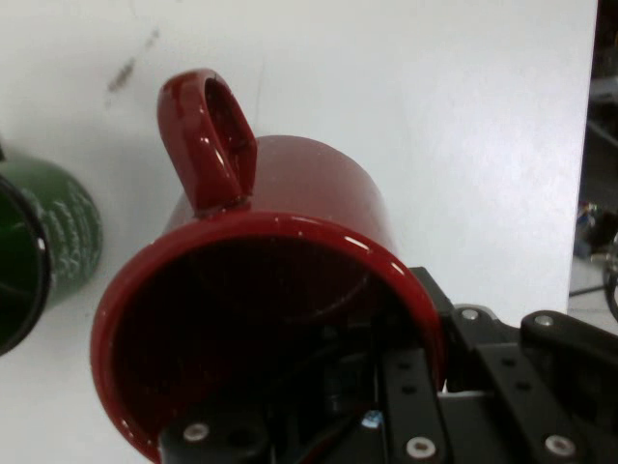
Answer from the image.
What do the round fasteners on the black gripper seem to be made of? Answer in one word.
Metal
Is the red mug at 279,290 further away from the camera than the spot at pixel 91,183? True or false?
false
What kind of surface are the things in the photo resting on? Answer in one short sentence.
They are on a smooth white surface with a few dark smudges.
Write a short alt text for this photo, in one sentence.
A robot gripper reaches toward a glossy red mug, with a green mug at the left edge.
